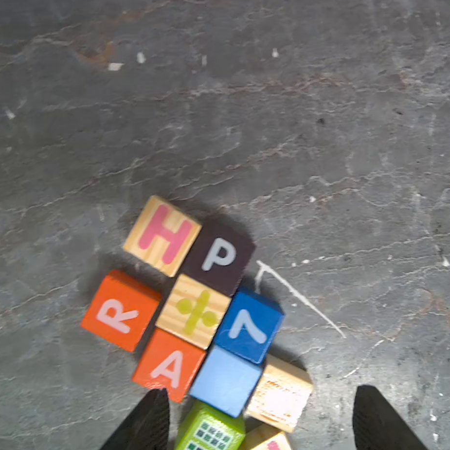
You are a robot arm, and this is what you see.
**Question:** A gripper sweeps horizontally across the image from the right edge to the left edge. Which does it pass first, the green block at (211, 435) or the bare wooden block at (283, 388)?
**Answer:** The bare wooden block

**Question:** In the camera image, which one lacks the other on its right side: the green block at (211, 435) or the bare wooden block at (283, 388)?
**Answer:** The bare wooden block

